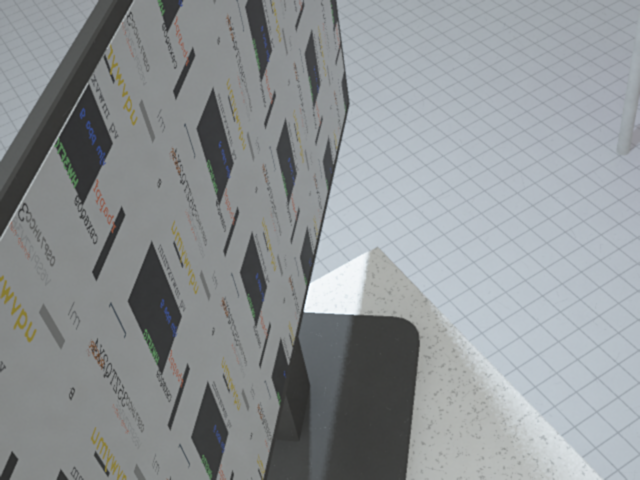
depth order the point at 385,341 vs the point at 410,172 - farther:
point at 410,172
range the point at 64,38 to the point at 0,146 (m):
0.49
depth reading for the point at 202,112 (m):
0.42
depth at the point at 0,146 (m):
2.21
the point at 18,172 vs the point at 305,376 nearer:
point at 18,172
